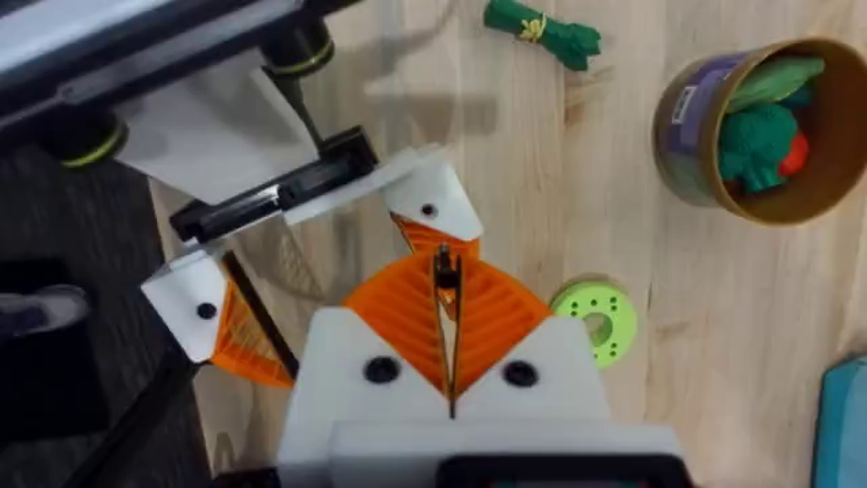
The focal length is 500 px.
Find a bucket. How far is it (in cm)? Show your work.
Location: (691, 110)
Edges: (759, 49), (759, 221)
Size in pixels = 221 - 49 = 172 px
Real size ≈ 13.1 cm
Depth = focal length × real size / size in pixels = 500 × 13.1 / 172 = 38.1 cm
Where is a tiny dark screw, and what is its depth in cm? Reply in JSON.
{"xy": [206, 311], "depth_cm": 27.1}
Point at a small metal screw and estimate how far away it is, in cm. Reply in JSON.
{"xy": [381, 368], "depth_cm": 13.9}
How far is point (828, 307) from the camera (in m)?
0.526
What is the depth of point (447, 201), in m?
0.265
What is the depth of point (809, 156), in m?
0.410
